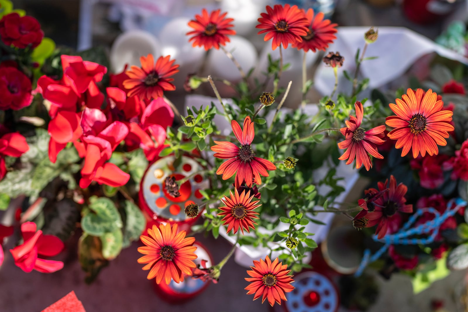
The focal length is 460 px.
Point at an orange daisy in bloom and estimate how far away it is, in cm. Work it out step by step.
Pixel: (419, 123)
Opposite edges: (416, 90), (424, 156)
Size in the image = sqrt((424 - 416)^2 + (156 - 90)^2) = 66 px
Actual size ≈ 5.2 cm
Depth = focal length * actual size / size in the image = 460 * 5.2 / 66 = 36.2 cm
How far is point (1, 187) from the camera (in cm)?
46.9
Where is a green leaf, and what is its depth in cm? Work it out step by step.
Pixel: (133, 223)
Opposite edges: (128, 245), (134, 203)
Size in the image = sqrt((134 - 128)^2 + (245 - 203)^2) = 42 px
Actual size ≈ 4.6 cm
Depth = focal length * actual size / size in the image = 460 * 4.6 / 42 = 50.4 cm
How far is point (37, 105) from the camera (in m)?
0.49
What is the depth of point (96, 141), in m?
0.39
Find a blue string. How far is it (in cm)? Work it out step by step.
Pixel: (412, 232)
Opposite edges: (354, 274), (464, 201)
Size in the image = sqrt((464 - 354)^2 + (274 - 201)^2) = 132 px
Actual size ≈ 14.5 cm
Depth = focal length * actual size / size in the image = 460 * 14.5 / 132 = 50.5 cm
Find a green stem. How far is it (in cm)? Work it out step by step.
Pixel: (304, 81)
Opposite edges: (303, 109), (304, 51)
Size in the image = sqrt((304 - 303)^2 + (109 - 51)^2) = 58 px
Actual size ≈ 5.6 cm
Depth = focal length * actual size / size in the image = 460 * 5.6 / 58 = 44.4 cm
